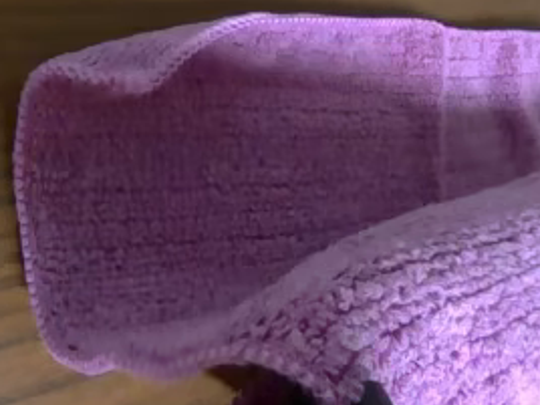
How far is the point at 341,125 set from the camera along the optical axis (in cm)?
21.0

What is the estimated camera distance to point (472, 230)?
14.4 centimetres

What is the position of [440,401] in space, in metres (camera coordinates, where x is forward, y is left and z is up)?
(0.120, -0.032, -0.037)

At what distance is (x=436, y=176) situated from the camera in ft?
0.778

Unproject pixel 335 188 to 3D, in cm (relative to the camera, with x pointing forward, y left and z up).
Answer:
(20.7, -2.1, 0.5)

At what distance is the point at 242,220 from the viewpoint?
0.189 meters

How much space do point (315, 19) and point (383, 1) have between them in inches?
1.85

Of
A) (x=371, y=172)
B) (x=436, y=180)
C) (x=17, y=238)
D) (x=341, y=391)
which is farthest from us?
(x=436, y=180)

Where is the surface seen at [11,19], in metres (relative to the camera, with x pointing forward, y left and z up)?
(0.161, 0.061, 0.044)

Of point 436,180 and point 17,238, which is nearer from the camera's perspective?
point 17,238

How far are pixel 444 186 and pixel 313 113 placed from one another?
6.6 cm

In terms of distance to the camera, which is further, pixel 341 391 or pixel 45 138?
pixel 45 138

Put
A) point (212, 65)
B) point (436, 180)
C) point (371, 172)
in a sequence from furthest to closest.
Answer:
1. point (436, 180)
2. point (371, 172)
3. point (212, 65)

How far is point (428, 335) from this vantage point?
119mm

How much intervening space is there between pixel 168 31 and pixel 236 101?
0.027 metres

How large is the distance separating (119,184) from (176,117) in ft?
0.078

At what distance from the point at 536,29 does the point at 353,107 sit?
14.9 cm

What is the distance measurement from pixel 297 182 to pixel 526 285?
3.10 inches

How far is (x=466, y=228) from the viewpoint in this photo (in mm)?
143

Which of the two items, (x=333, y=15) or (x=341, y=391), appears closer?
(x=341, y=391)

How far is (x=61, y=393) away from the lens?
16.4 cm

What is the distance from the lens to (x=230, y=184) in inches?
7.38

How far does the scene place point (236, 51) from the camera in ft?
0.615
